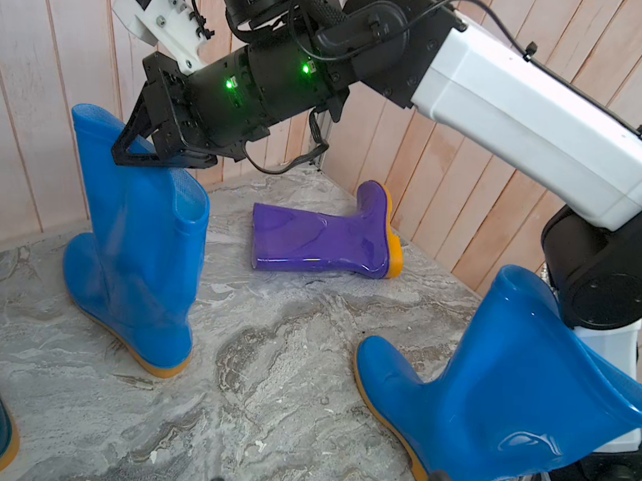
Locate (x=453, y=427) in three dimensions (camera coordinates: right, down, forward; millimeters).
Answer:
(147, 196, 412)

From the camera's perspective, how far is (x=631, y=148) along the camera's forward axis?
0.847ft

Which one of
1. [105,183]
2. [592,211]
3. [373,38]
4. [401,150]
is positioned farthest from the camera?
[401,150]

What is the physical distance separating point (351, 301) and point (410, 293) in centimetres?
12.7

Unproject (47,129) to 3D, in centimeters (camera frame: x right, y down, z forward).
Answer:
(-37.5, -14.1, 55.0)

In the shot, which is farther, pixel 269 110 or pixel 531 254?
pixel 531 254

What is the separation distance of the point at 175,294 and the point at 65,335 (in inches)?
8.68

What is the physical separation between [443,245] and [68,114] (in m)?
0.732

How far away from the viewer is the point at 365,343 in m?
0.559

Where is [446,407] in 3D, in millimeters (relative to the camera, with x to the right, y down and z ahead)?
(140, 177, 418)

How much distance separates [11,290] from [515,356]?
60.7 centimetres

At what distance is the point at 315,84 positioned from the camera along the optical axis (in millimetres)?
280

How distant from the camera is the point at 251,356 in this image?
52.9 cm

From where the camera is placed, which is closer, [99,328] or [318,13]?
[318,13]

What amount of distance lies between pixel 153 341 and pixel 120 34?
0.405 metres

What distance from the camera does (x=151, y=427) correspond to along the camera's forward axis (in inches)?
16.89

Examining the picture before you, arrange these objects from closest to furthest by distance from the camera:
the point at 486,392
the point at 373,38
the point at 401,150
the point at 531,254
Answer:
the point at 373,38, the point at 486,392, the point at 531,254, the point at 401,150

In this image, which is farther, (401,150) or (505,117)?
(401,150)

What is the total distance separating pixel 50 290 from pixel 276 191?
44.8 cm

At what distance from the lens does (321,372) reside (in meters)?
0.542

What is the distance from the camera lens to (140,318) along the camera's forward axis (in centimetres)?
41.7

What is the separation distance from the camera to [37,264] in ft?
1.785

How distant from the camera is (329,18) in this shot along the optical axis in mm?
258
